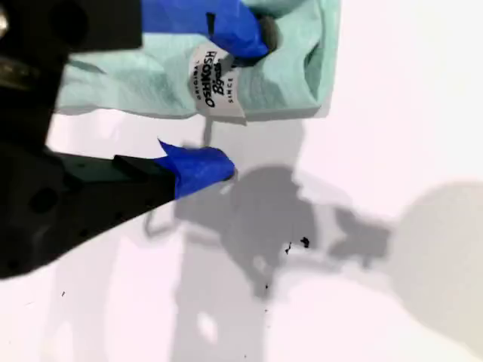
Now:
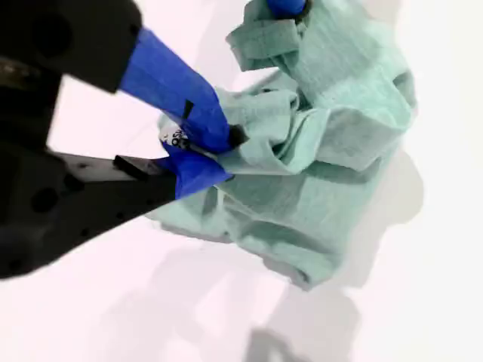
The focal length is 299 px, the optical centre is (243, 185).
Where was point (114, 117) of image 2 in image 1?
out of view
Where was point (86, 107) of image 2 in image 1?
out of view
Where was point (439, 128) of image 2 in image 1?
out of view
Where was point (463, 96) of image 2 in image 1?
out of view
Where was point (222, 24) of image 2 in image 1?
out of view
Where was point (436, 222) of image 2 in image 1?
out of view
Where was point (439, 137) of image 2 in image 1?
out of view
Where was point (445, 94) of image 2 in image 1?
out of view
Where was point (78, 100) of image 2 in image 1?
out of view
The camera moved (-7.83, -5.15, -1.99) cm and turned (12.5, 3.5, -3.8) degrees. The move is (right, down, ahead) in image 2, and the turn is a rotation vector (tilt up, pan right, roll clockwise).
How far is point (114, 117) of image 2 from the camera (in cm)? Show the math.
Same point in image 1: out of view, so can't triangulate
Depth ≈ 25.7 cm
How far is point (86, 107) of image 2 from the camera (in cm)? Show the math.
Same point in image 1: out of view, so can't triangulate
Depth ≈ 29.0 cm
